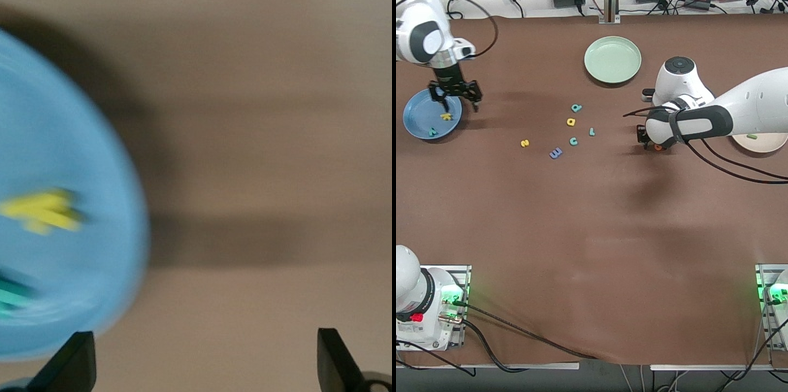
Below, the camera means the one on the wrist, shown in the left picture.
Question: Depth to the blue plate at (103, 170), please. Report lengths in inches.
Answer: 7.6 in.

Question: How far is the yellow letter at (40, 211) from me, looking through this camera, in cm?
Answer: 20.4 cm.

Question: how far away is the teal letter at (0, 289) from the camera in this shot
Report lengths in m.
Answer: 0.231 m.

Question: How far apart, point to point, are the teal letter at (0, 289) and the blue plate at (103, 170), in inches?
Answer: 4.1 in.

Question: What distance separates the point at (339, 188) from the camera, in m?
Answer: 0.194 m.

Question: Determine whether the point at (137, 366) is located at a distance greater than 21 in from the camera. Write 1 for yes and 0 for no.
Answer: 0

